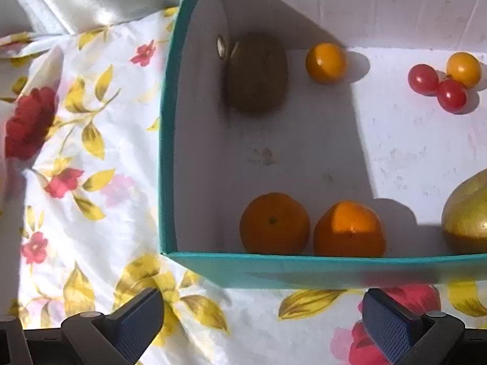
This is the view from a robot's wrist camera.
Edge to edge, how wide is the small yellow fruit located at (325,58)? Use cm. 3.2
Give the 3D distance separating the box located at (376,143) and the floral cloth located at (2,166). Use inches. 12.8
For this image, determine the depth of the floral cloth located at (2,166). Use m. 0.300
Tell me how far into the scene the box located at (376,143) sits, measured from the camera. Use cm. 28.0
